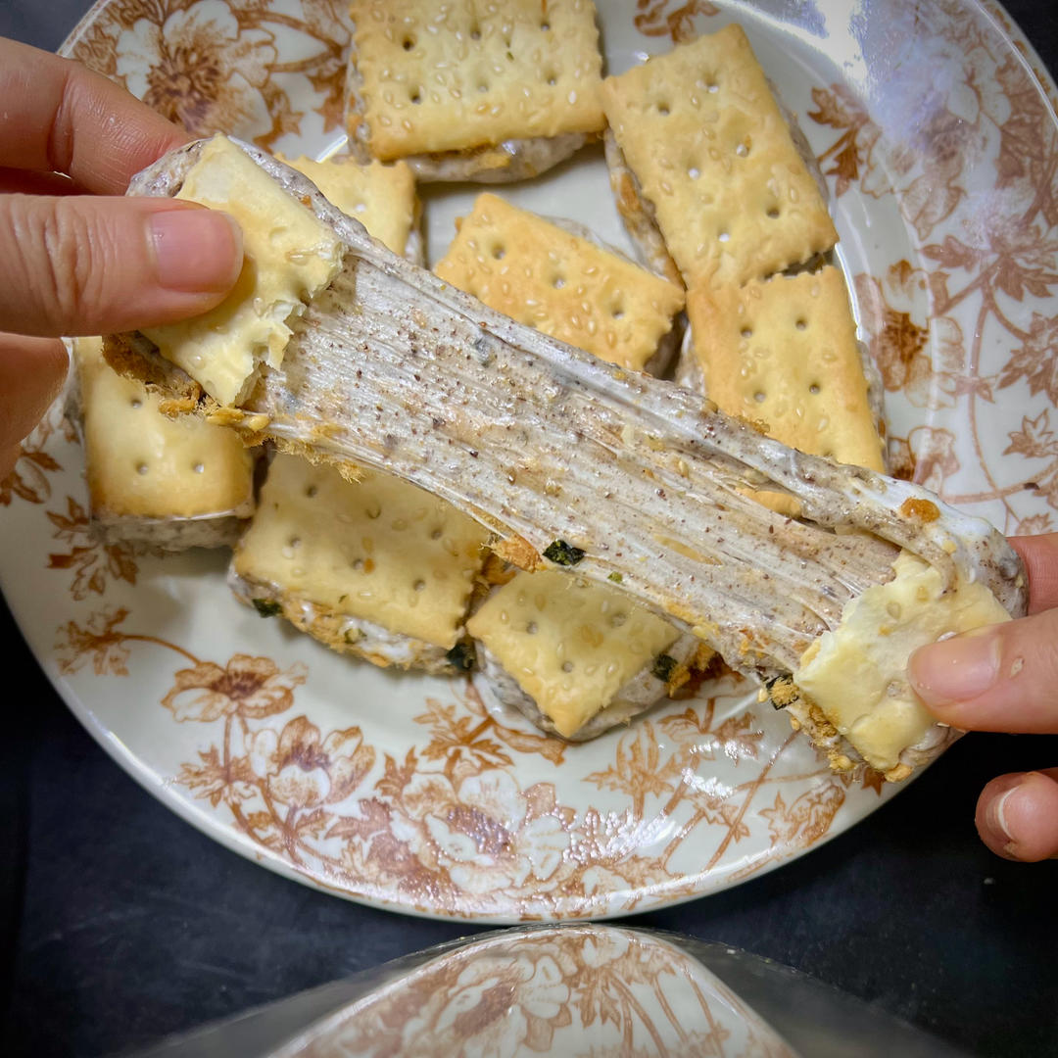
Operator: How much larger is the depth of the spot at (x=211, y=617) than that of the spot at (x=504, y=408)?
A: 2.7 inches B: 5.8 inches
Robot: A
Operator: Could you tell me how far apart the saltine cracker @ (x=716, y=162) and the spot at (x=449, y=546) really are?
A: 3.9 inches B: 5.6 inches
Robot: A
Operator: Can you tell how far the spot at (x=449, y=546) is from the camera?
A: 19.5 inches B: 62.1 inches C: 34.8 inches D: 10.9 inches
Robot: D
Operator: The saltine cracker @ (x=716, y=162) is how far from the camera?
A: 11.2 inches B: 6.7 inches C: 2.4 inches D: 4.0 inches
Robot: A
